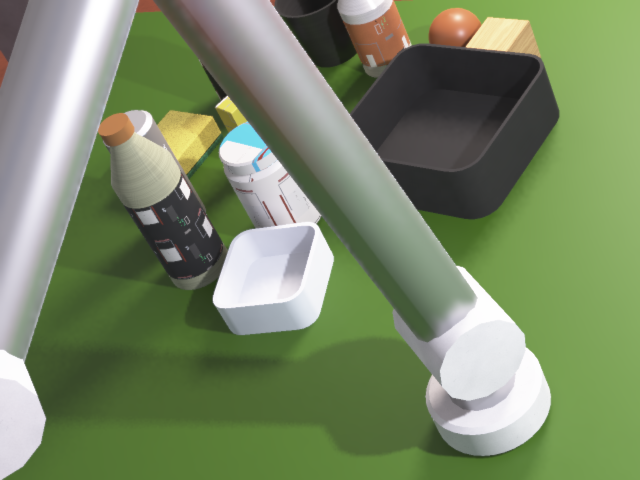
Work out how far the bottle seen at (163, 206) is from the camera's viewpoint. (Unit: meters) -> 1.25
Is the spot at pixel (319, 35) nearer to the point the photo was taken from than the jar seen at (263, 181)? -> No
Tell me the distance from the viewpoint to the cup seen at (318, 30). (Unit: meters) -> 1.46
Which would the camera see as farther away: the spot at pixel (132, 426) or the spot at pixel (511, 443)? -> spot at pixel (132, 426)
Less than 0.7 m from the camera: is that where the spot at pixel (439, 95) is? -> No
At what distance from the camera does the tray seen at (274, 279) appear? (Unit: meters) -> 1.28
